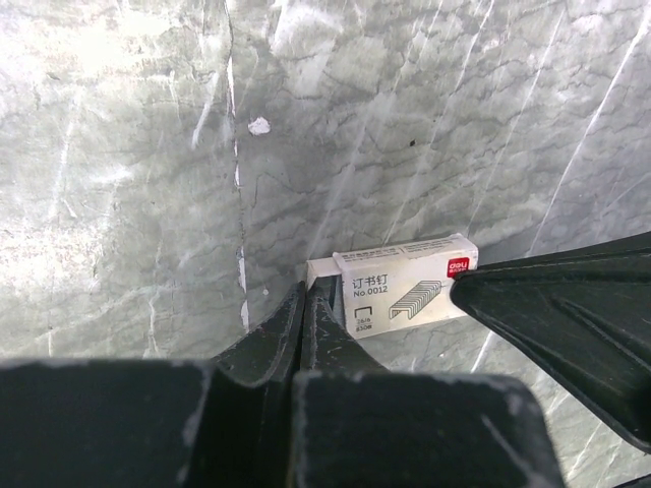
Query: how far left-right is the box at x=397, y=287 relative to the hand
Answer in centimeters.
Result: Right: 3.3 cm
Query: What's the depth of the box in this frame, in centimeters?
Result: About 15.0 cm
